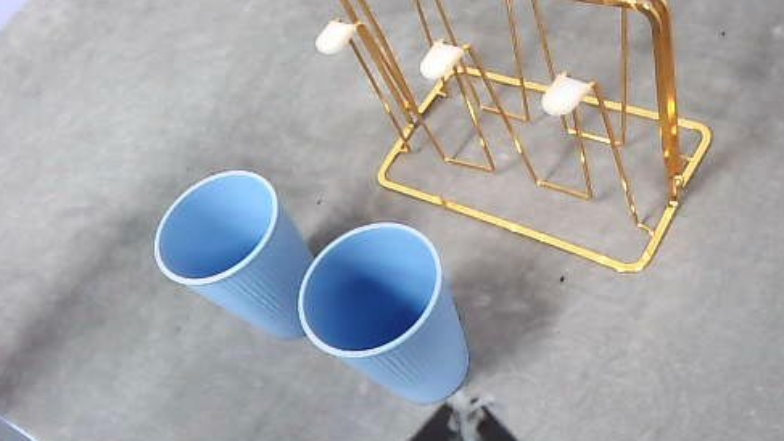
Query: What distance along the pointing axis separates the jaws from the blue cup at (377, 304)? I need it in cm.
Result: 29.8 cm
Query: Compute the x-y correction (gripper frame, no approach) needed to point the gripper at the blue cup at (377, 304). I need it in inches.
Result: Left by 2.2 in; down by 4.1 in
